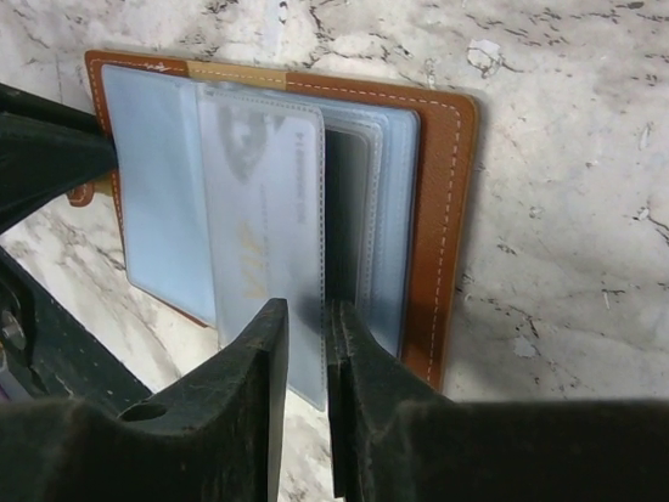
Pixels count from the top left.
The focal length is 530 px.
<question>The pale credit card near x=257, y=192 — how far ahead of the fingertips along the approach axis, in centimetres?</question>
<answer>approx. 3.6 centimetres</answer>
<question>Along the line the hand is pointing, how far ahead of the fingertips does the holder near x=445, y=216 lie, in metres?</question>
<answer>approx. 0.009 metres</answer>
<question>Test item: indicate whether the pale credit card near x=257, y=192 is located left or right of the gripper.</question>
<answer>left</answer>
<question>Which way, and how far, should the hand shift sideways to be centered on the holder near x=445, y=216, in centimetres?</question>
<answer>right by 3.6 centimetres</answer>
